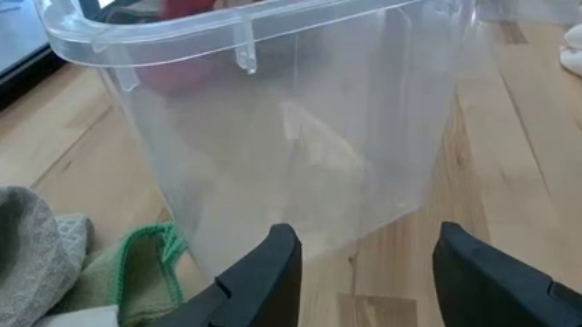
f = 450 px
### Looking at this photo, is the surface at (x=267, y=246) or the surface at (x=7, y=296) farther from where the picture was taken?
the surface at (x=7, y=296)

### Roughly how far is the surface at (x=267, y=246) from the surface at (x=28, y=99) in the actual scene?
447 millimeters

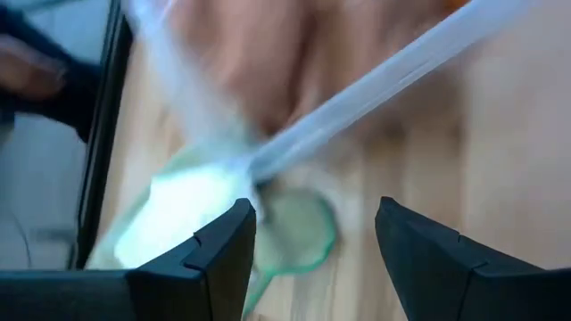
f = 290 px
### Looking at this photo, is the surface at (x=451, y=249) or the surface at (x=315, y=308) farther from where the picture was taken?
the surface at (x=315, y=308)

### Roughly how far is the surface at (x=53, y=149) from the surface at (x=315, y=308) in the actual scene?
436 millimeters

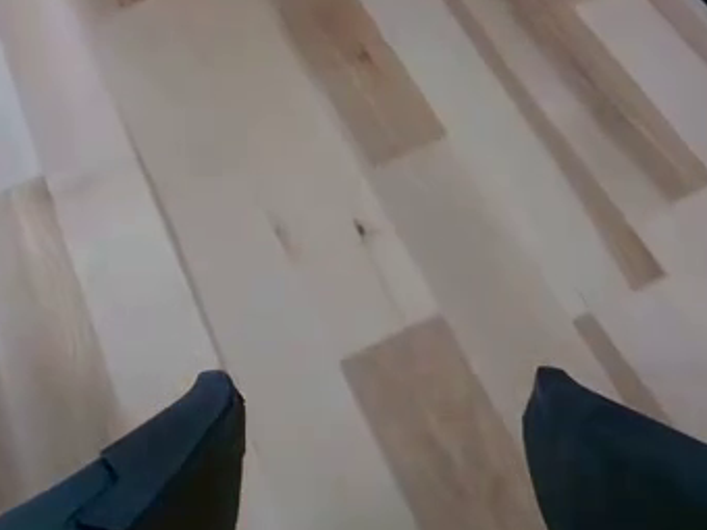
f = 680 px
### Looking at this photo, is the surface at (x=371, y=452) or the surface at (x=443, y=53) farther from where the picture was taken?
the surface at (x=443, y=53)

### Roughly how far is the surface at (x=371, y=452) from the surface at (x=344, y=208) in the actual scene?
106 millimeters

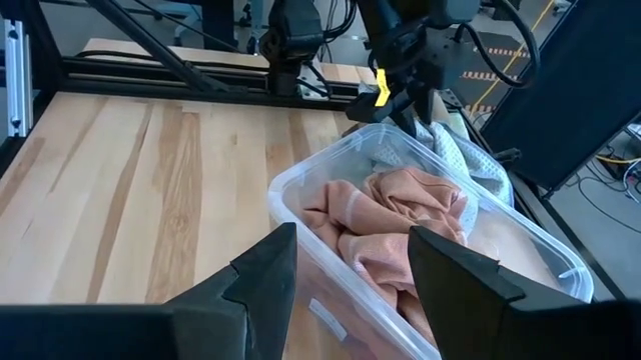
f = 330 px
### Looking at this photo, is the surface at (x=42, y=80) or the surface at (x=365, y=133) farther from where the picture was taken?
the surface at (x=42, y=80)

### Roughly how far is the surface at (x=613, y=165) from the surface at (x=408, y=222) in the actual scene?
2924 millimeters

